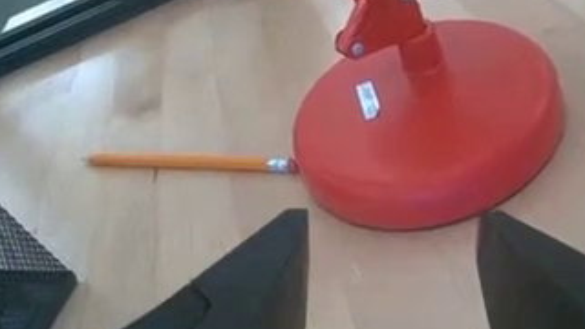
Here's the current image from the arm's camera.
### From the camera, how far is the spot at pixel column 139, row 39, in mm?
594

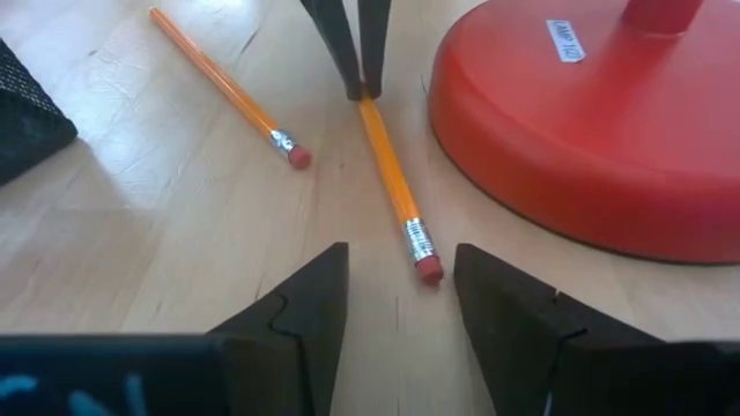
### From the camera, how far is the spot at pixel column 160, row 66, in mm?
197

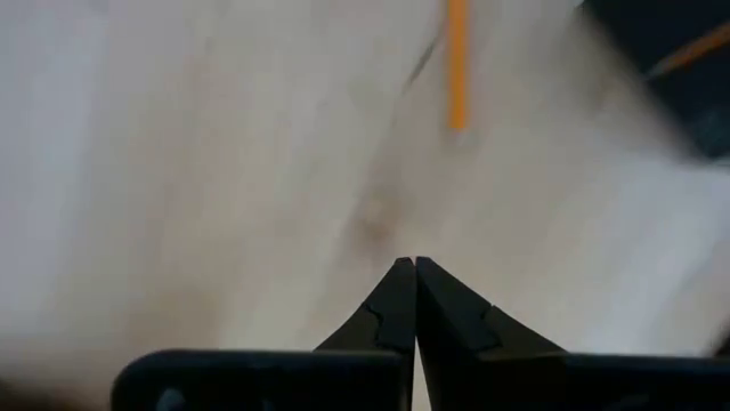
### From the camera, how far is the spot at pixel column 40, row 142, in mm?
187

